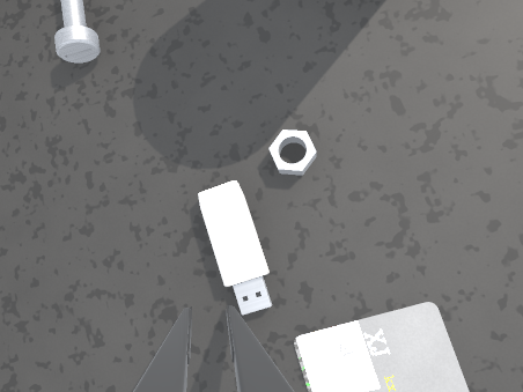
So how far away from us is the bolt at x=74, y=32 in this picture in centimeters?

18.5

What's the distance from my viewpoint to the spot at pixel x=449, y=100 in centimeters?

18.1

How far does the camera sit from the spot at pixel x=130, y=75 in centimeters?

19.9

